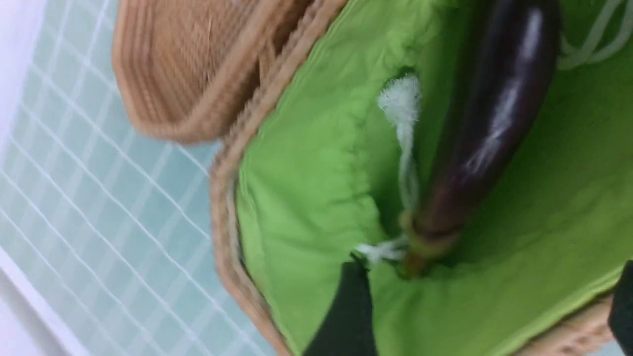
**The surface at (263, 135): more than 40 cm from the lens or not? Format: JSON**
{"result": false}

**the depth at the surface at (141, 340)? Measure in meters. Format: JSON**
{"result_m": 0.42}

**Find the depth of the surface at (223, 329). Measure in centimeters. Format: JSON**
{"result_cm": 38}

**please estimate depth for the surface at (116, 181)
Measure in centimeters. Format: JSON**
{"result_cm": 41}

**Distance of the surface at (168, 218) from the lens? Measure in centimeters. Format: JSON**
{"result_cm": 39}

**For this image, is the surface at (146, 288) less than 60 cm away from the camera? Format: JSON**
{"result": true}

